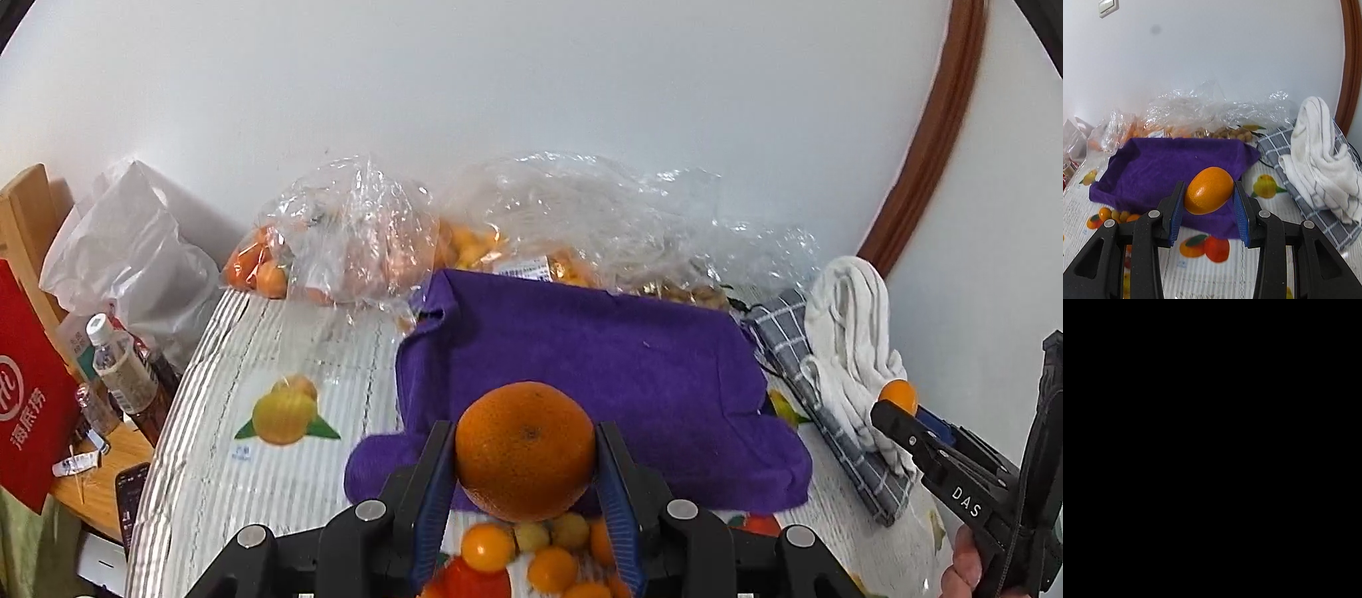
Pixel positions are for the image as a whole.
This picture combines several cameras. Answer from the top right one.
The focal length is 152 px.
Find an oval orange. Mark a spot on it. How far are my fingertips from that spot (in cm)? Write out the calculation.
Where the fingertips would meet: pixel (1210, 188), depth ≈ 12.9 cm
Oval orange: pixel (1209, 193), depth ≈ 10.0 cm
Forward = object depth - fingertip depth = 10.0 - 12.9 = -2.9 cm
Right of the fingertips ≈ -0.1 cm
Down from the fingertips ≈ -0.4 cm
Total distance = sqrt(forward^2 + right^2 + down^2) = sqrt((-2.9)^2 + (-0.1)^2 + (-0.4)^2) = 2.9 cm
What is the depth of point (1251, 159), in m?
0.355
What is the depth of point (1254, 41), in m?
0.335
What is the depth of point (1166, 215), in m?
0.074
